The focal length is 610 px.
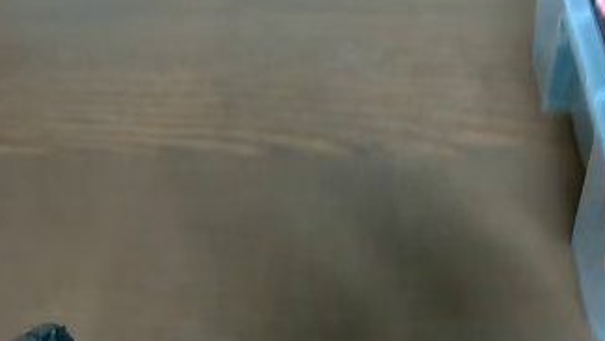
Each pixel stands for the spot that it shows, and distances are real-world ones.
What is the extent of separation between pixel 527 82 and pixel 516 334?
0.617 ft

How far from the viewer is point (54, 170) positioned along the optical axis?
1.415ft

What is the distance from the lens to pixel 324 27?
0.48 meters

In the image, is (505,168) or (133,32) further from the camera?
(133,32)

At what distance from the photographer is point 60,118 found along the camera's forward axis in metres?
0.46

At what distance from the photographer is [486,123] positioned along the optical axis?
409 millimetres

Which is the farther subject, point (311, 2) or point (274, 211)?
point (311, 2)

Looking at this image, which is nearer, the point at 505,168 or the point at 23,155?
the point at 505,168

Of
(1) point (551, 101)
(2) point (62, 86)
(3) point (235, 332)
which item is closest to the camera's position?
(3) point (235, 332)

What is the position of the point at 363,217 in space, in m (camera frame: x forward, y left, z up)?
(0.380, -0.039, -0.029)

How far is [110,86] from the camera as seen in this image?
0.47m

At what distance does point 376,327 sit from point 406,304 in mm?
21

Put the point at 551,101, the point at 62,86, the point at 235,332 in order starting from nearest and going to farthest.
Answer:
the point at 235,332, the point at 551,101, the point at 62,86

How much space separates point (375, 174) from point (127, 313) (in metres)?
0.17

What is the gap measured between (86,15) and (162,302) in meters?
0.28

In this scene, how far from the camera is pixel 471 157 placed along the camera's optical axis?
39.5 cm

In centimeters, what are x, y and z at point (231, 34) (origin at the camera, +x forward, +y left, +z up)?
(48.9, 5.6, 11.0)

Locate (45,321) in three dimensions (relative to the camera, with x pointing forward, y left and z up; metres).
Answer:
(0.368, 0.148, -0.087)

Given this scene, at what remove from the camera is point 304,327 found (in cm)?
34.6

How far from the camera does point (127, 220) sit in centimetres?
40.1

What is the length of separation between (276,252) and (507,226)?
14.2 cm

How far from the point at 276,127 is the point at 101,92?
14.3 cm

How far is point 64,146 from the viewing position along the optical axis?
0.44m
